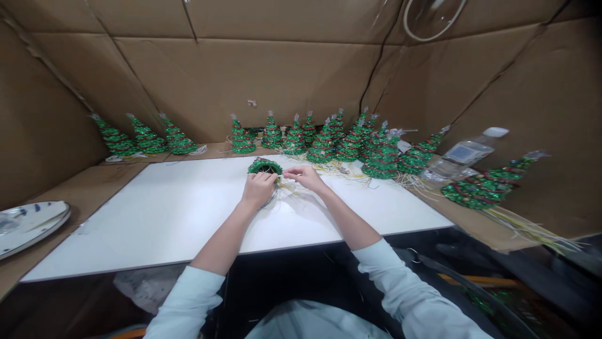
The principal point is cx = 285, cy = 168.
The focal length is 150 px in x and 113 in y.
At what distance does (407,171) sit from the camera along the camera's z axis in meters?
0.493

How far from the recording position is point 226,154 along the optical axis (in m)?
0.619

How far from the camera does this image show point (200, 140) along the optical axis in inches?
27.48

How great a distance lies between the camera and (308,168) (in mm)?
352

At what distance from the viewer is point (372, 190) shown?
1.412 feet

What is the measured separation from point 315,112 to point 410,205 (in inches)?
23.42

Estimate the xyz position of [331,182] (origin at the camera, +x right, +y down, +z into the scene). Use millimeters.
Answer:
(145, 56, 464)

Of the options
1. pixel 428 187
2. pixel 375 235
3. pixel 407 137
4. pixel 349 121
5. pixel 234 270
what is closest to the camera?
pixel 375 235

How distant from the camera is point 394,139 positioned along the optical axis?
41.6cm

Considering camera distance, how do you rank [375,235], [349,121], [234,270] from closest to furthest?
[375,235], [234,270], [349,121]

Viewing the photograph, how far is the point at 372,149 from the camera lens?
530mm

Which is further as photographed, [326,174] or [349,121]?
[349,121]

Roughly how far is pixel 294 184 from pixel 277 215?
0.140 meters

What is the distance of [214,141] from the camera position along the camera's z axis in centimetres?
70.8

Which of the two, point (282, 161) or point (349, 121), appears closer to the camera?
point (282, 161)

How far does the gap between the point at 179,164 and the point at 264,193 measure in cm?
43.4

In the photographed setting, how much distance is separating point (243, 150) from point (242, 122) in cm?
18.3

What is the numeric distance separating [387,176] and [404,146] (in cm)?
33.8

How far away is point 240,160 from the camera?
1.985ft

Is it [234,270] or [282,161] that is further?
[282,161]

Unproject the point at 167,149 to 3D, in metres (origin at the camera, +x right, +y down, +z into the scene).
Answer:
(-0.505, -0.111, 0.635)

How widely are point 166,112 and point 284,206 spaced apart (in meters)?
0.686

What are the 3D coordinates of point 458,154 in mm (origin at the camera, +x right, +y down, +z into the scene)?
(482, -53, 413)
